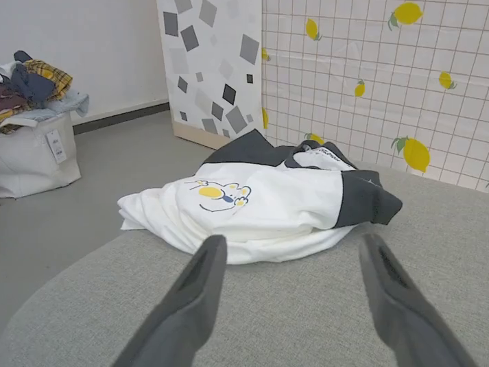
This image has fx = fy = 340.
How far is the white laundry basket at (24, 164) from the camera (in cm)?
107.8
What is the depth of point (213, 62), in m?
1.232
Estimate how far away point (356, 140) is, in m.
1.051
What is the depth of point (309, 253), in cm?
33.9
